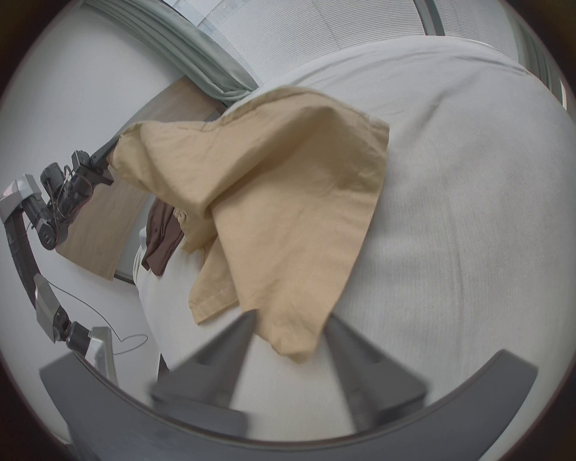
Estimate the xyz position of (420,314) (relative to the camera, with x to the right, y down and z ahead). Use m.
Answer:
(0.087, 0.055, 0.074)

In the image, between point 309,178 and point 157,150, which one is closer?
point 309,178

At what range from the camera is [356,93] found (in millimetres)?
213

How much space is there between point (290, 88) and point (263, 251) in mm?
147

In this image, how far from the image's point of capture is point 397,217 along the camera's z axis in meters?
0.111

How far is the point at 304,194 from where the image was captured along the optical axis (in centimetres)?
11.3

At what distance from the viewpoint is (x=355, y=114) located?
0.358 feet

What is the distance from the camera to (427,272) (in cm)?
8.3

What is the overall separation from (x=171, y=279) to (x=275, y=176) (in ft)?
1.072

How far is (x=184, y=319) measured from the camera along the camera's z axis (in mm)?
200

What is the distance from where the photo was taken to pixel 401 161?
0.124 m

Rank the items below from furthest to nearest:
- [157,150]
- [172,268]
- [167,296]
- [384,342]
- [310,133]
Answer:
[172,268], [167,296], [157,150], [310,133], [384,342]

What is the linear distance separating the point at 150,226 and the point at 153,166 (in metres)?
0.402

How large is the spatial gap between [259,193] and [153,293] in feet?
1.447

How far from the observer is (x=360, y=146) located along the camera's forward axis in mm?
107

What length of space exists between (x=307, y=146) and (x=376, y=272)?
0.113 metres

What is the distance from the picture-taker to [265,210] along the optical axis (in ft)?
0.349

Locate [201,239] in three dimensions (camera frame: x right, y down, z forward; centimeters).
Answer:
(-12.9, 1.3, 21.4)

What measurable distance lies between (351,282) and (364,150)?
0.104 metres

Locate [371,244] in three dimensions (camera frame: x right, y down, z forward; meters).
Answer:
(0.067, 0.011, 0.114)

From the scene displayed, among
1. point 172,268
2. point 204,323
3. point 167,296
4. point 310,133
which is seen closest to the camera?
point 310,133

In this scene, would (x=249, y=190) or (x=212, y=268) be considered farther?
(x=212, y=268)

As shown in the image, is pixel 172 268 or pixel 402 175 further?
pixel 172 268
